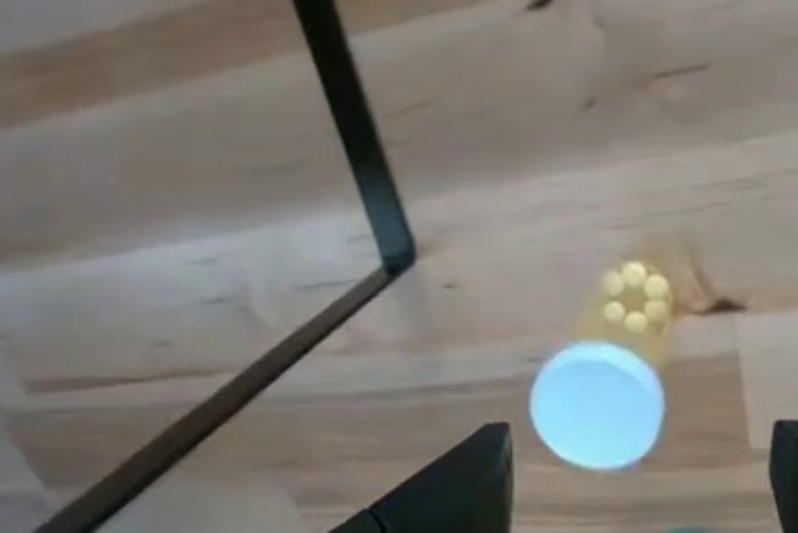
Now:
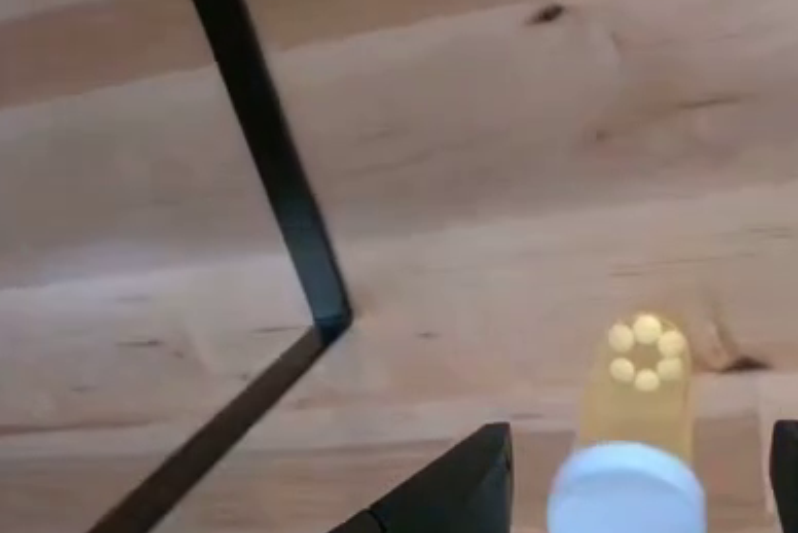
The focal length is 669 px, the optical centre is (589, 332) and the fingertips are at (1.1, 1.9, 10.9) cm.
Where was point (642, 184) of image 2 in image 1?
[627, 145]
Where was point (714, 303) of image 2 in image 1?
[692, 250]
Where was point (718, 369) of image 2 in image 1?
[698, 311]
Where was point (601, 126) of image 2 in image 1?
[590, 96]
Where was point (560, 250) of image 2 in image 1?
[561, 205]
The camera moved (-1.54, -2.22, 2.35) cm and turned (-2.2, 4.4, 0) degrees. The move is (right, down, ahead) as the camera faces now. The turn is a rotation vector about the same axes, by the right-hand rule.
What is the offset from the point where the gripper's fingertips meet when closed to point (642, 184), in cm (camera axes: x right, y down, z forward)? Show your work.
In image 1: (627, 145)
Lens distortion: small
Without the rotation = (627, 145) rotated by (2.2, -4.4, 0) degrees = (576, 117)
Disparity in y = 117 - 184 = -67 px
Pixels from centre = 117 - 332 = -215 px
Depth = (focal length * move down - pixels from centre * move ahead) / disparity = (669 * (-2.22) - (-215) * 2.35) / (-67) = (-1485.18 - (-505.25)) / (-67) = -979.93 / (-67) = 14.6 cm
Right of the camera = (x - centre x) * depth / focal length = (642 - 589) * 14.6 / 669 = 1.2 cm
Down from the camera = (y - centre y) * depth / focal length = (184 - 332) * 14.6 / 669 = -3.2 cm
From the fingertips = (right, down, depth) - fingertips = (1.2, -3.2, 14.6) - (1.1, 1.9, 10.9) = (0.1, -5.1, 3.7) cm
Would closing now pinch that exact spot? no
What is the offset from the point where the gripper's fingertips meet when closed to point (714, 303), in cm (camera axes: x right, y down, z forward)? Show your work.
In image 1: (692, 250)
Lens distortion: small
Without the rotation = (692, 250) rotated by (2.2, -4.4, 0) degrees = (640, 225)
Disparity in y = 225 - 303 = -78 px
Pixels from centre = 225 - 332 = -107 px
Depth = (focal length * move down - pixels from centre * move ahead) / disparity = (669 * (-2.22) - (-107) * 2.35) / (-78) = (-1485.18 - (-251.45)) / (-78) = -1233.73 / (-78) = 15.8 cm
Right of the camera = (x - centre x) * depth / focal length = (714 - 589) * 15.8 / 669 = 3.0 cm
Down from the camera = (y - centre y) * depth / focal length = (303 - 332) * 15.8 / 669 = -0.7 cm
From the fingertips = (right, down, depth) - fingertips = (3.0, -0.7, 15.8) - (1.1, 1.9, 10.9) = (1.9, -2.6, 4.9) cm
Would closing now pinch that exact spot? no
